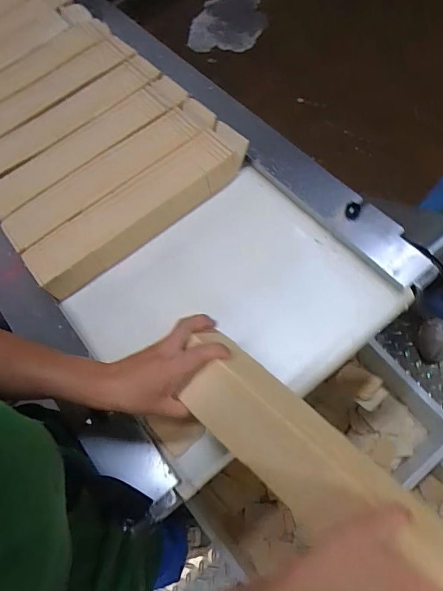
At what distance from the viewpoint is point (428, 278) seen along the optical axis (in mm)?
612

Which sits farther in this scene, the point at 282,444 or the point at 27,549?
the point at 282,444

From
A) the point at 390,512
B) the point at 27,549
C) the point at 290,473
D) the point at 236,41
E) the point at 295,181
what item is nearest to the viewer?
the point at 27,549

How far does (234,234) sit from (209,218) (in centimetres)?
5.1

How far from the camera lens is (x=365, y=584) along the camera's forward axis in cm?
35.3

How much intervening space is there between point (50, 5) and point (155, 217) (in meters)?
0.57

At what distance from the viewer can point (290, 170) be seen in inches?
27.61

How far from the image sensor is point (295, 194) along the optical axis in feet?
2.17

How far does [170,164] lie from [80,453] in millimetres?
450

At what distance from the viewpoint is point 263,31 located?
5.713 ft

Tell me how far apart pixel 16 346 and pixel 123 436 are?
0.20 meters

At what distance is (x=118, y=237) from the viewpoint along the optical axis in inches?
25.56

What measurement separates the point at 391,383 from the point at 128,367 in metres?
0.87

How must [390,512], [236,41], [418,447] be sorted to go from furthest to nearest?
[236,41] > [418,447] > [390,512]

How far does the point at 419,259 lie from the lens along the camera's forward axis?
0.62 metres

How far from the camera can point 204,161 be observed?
26.28 inches

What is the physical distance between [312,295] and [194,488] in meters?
0.32

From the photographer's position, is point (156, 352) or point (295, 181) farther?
point (295, 181)

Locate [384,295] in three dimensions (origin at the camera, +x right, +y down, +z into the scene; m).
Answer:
(0.233, 0.000, 0.600)

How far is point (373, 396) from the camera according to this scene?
31.92 inches

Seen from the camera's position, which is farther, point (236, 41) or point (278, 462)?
point (236, 41)

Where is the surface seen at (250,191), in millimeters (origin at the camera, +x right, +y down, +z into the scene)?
(47, -170, 684)

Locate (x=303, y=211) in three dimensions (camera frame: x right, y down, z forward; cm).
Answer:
(13.0, -13.2, 66.1)
